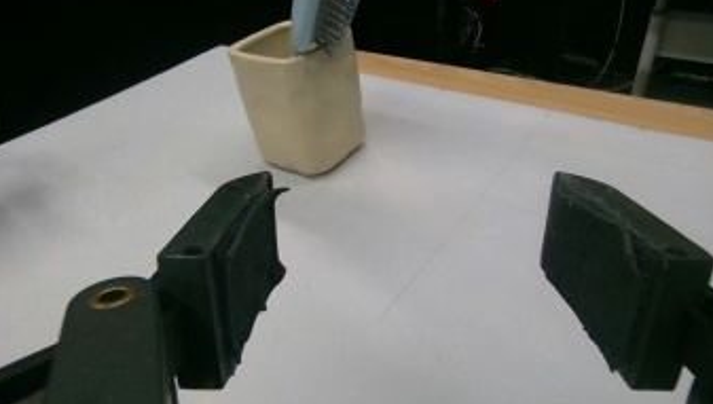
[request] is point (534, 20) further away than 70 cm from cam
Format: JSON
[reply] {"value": true}
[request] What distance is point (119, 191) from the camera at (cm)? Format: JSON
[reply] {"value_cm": 42.6}
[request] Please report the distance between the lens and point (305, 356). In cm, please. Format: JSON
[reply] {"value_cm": 26.3}
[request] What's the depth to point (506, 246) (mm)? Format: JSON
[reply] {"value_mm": 306}
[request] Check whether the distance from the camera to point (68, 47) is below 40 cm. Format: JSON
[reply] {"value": false}
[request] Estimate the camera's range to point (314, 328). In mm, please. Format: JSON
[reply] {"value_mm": 276}
